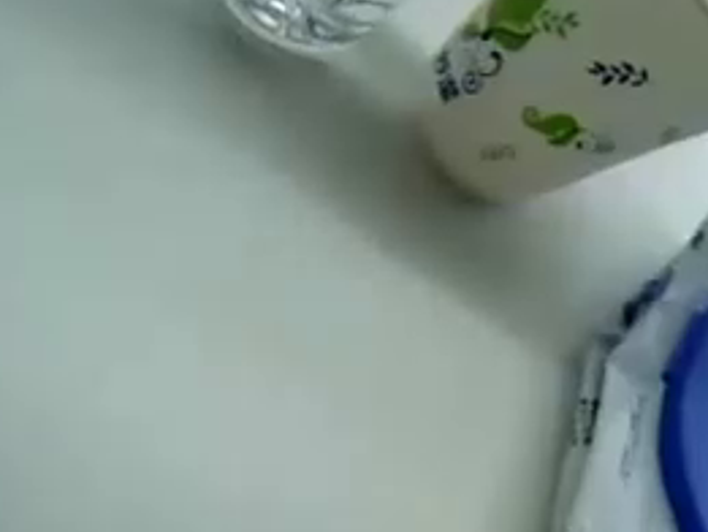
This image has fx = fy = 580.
the spot at (701, 370) distance from lens (cm) = 14.4
nearer to lens (the spot at (419, 446) / the spot at (703, 451)) = spot at (419, 446)
the packet at (627, 462) distance from viewpoint (cm) = 12.8
depth of the paper cup at (587, 25) (cm) = 10.6
the spot at (522, 74) camera distance (cm) = 12.2
depth difference (the spot at (614, 392) farther than the spot at (158, 245)) (cm) = 3.2
the spot at (505, 487) depth value (cm) = 11.8
line length the spot at (703, 451) to the packet at (627, 462) (cm) = 2.8
